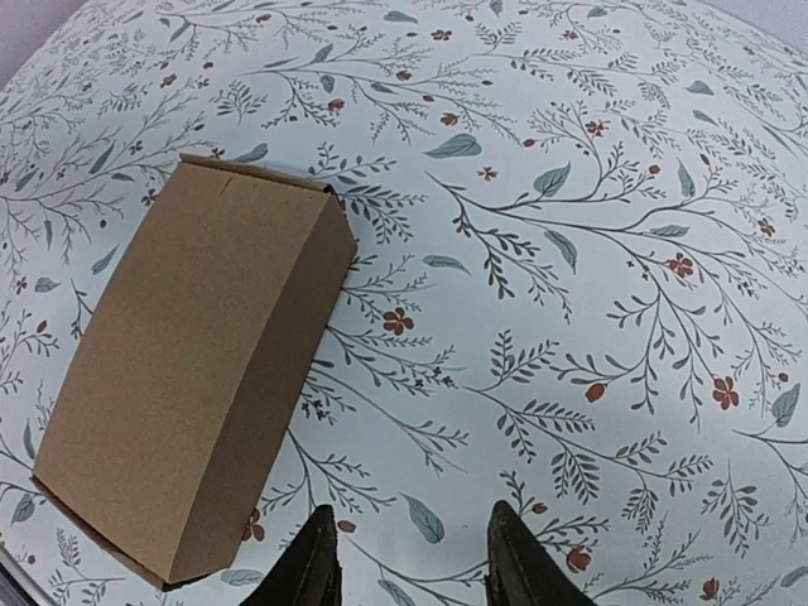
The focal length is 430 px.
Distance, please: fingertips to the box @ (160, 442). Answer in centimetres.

Approximately 10.6 centimetres.

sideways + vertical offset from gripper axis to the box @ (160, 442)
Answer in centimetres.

9.4 centimetres to the left, 2.1 centimetres down.

